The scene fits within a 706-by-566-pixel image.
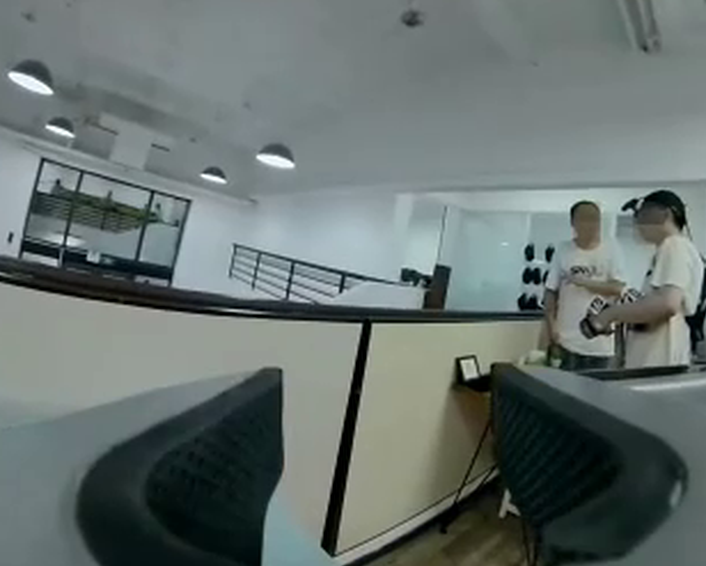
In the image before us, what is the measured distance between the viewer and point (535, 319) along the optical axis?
1964 millimetres

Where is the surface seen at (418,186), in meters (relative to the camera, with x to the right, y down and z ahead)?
(0.761, -1.113, 3.873)

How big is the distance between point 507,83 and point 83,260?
7.909 meters

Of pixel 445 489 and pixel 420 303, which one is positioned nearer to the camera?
pixel 445 489

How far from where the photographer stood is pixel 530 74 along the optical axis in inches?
108.98

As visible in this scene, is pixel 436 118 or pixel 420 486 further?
pixel 436 118

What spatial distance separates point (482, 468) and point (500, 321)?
80.0cm

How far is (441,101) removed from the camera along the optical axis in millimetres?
3549

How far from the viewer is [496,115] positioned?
307.1 centimetres

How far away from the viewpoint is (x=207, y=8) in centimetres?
282.9

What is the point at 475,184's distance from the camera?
3.299 m

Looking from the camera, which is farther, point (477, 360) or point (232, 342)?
point (477, 360)

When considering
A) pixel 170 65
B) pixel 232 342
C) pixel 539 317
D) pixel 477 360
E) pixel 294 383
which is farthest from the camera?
pixel 170 65

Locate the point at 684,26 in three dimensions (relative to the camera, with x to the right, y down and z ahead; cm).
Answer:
(261.8, -186.3, 150.1)

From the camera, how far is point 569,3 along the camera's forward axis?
1.900 meters

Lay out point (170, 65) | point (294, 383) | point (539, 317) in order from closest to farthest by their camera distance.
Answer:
point (294, 383) → point (539, 317) → point (170, 65)

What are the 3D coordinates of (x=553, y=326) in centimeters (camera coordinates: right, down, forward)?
(129.1, 33.1, 208.6)

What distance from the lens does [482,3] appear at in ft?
7.085

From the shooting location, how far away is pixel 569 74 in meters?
2.498

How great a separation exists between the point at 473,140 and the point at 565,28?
145.6 centimetres

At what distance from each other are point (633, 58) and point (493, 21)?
4.431 ft

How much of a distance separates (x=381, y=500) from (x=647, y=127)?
125.18 inches

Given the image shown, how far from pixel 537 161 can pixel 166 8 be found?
4.297m
